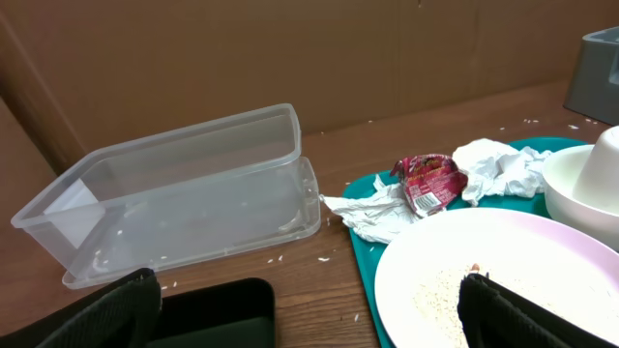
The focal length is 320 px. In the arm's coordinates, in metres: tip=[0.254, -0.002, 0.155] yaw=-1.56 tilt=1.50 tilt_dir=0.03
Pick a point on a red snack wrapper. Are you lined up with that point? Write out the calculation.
Red snack wrapper: pixel (432, 180)
Where the gripper would land, going straight down: below the picture
Gap right in the picture: about 0.110 m
Gap up in the picture: about 0.225 m
Picture right, in the arm's axes = (cos(yaw), sin(yaw)) = (cos(-1.56), sin(-1.56)) = (0.011, -1.000)
Picture up, in the arm's axes = (-sin(yaw), cos(yaw)) = (1.000, 0.011)
Move = gap right * picture right + gap up * picture up = 0.110 * (0.011, -1.000) + 0.225 * (1.000, 0.011) = (0.226, -0.108) m
Target = tip + move = (0.254, -0.002) + (0.226, -0.108) = (0.480, -0.110) m
Length of the move = sqrt(0.226^2 + (-0.108)^2) = 0.250 m
Lined up (within 0.02 m)? 0.250 >= 0.02, so no
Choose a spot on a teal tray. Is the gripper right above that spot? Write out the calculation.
Teal tray: pixel (360, 189)
Where the gripper would land, going straight down: below the picture
Gap right in the picture: about 0.034 m
Gap up in the picture: about 0.272 m
Picture right, in the arm's axes = (cos(yaw), sin(yaw)) = (cos(-1.56), sin(-1.56)) = (0.011, -1.000)
Picture up, in the arm's axes = (-sin(yaw), cos(yaw)) = (1.000, 0.011)
Move = gap right * picture right + gap up * picture up = 0.034 * (0.011, -1.000) + 0.272 * (1.000, 0.011) = (0.272, -0.031) m
Target = tip + move = (0.254, -0.002) + (0.272, -0.031) = (0.526, -0.033) m
Length of the move = sqrt(0.272^2 + (-0.031)^2) = 0.274 m
Lined up (within 0.02 m)? 0.274 >= 0.02, so no
